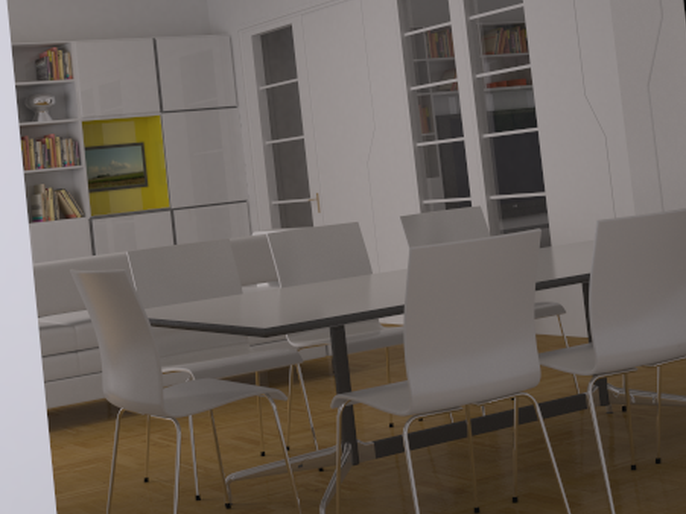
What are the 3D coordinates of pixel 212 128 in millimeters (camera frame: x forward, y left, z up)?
(11642, 1137, 1115)

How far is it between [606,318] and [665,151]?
3.36m

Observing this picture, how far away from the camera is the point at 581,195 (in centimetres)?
825

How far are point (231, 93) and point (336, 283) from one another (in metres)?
6.63

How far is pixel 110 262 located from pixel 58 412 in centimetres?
102

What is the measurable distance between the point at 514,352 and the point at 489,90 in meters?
5.08

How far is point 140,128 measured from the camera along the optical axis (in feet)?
38.1

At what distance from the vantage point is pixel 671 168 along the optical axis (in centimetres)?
739

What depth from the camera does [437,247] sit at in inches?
150

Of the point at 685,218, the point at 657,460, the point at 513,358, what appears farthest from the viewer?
the point at 657,460

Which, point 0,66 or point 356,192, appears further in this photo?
point 356,192

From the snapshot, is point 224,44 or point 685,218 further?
point 224,44

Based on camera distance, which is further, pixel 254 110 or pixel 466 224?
pixel 254 110

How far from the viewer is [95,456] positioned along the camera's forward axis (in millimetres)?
6167

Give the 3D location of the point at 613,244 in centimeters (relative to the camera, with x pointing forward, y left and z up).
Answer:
(421, -83, 4)

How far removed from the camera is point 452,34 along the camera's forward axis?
910cm

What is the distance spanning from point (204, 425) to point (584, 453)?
2.15m

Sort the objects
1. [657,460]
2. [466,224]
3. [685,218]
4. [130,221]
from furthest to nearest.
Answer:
[130,221], [466,224], [657,460], [685,218]

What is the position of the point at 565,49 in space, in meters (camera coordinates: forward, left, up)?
(8.19, -1.35, 1.26)

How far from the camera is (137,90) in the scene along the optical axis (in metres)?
11.3

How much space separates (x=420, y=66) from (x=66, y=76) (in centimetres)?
321

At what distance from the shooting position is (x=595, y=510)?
4.45 m

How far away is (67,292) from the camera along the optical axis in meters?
6.95
